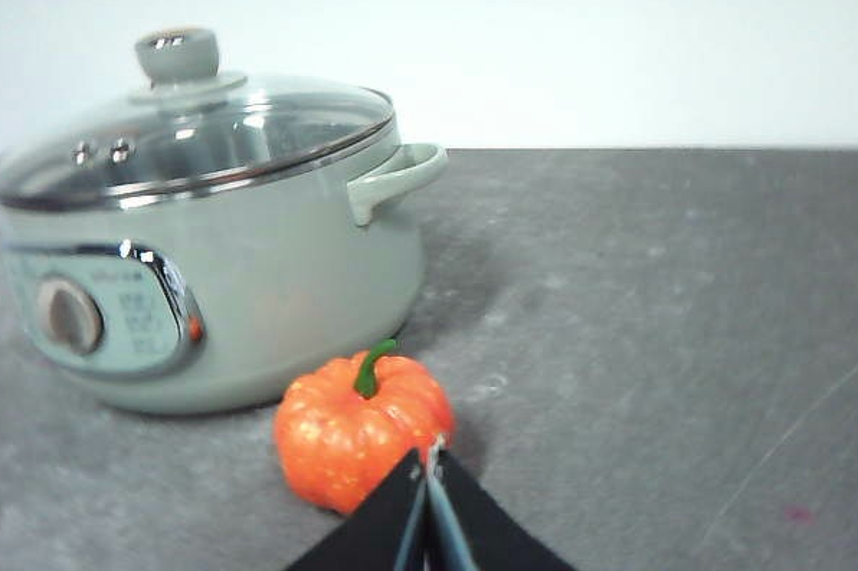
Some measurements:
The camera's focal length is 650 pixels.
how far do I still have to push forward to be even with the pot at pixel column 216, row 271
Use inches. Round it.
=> Close to 8 in.
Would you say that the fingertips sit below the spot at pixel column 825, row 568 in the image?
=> No.
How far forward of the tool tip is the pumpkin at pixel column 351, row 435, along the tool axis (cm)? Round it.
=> 13 cm forward.
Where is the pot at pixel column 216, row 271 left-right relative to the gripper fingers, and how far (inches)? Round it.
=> Maybe 4 in to the left.
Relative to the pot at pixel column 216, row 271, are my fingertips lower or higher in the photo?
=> The fingertips are lower in the photo.
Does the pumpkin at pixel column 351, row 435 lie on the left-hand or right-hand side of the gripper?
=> Left, judging by the image.
